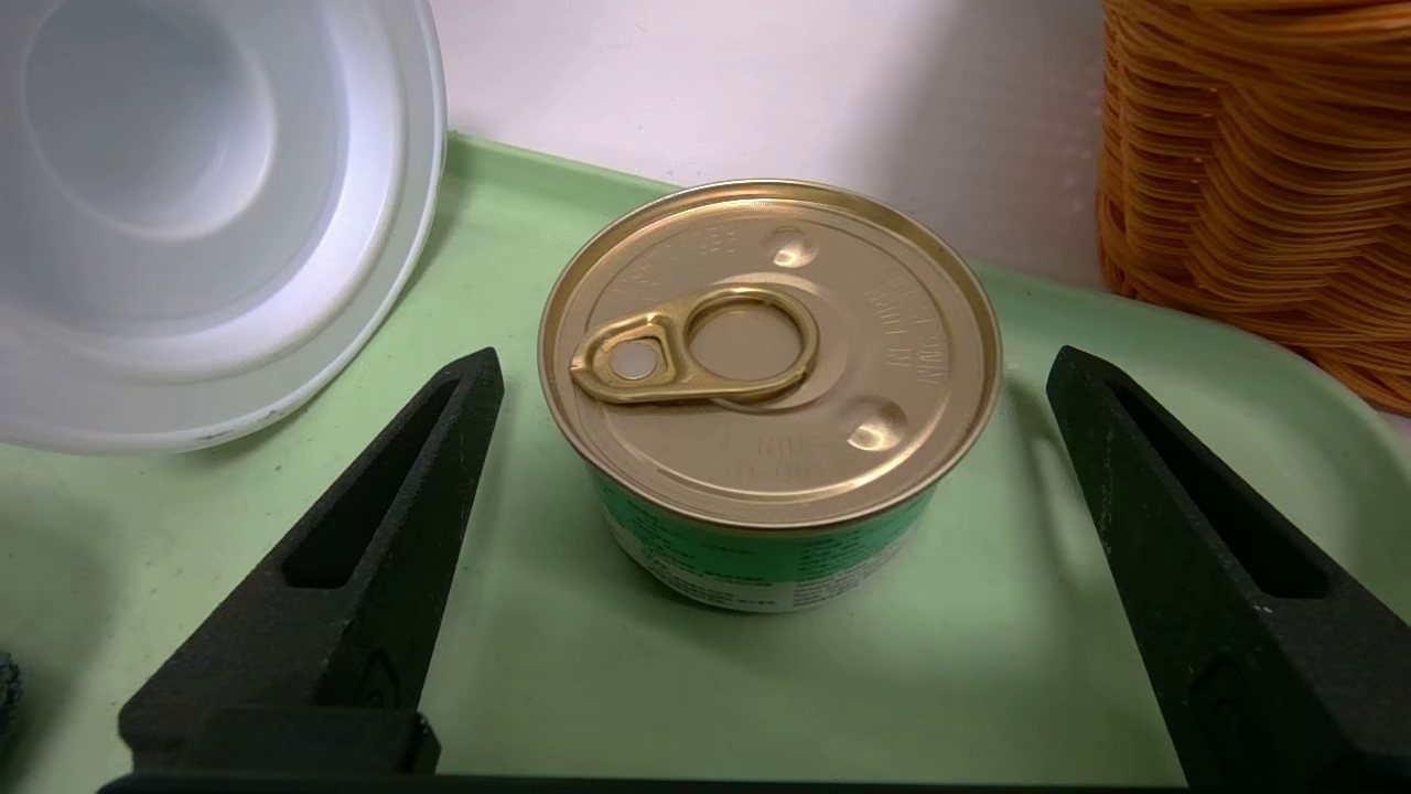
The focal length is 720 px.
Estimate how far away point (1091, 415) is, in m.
0.113
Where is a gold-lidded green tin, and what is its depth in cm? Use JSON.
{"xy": [769, 386], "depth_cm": 9.8}
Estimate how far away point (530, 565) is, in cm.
12.9
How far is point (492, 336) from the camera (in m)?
0.159
